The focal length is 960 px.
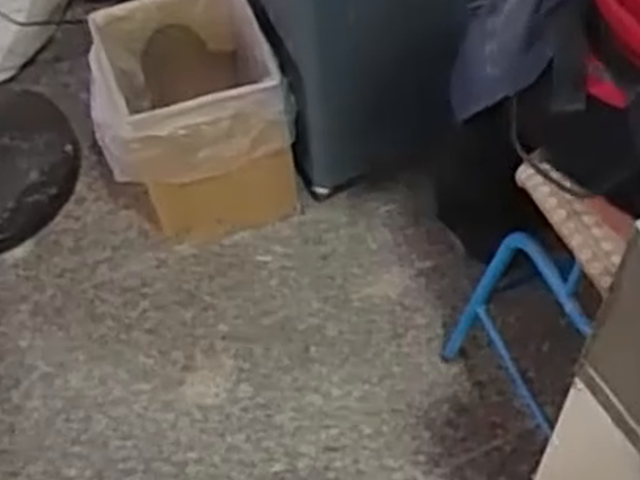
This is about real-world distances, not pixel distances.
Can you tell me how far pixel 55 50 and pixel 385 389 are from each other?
1.057 meters

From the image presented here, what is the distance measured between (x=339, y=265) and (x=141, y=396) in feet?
1.412

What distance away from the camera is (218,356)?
1.657 metres

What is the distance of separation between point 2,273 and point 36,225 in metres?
0.116

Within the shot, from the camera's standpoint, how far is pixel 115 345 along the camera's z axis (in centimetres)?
170.2

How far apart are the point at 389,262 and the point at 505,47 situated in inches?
28.46

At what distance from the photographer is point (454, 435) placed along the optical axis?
1564 millimetres

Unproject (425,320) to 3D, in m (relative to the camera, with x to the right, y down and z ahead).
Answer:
(0.189, 0.145, 1.700)

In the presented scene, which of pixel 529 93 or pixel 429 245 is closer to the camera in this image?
pixel 529 93

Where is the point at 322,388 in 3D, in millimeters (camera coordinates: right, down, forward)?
(4, 255, 1635)

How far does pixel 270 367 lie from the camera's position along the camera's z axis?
1650 millimetres

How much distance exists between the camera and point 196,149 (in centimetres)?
156.3

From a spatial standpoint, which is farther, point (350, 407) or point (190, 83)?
point (190, 83)

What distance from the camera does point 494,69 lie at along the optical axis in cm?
114.1

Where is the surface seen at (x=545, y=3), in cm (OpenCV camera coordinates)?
(22.9, -24.0, 97.3)

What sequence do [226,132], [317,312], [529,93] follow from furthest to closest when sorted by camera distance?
[317,312], [226,132], [529,93]

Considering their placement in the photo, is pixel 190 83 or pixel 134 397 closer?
pixel 134 397

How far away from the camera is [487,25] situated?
1192 millimetres

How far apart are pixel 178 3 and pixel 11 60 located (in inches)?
20.83

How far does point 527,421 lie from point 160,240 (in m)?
0.753

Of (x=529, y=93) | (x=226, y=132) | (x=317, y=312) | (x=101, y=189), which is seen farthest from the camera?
(x=101, y=189)

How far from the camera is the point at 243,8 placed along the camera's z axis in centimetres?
163.1

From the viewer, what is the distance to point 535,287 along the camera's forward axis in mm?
1687
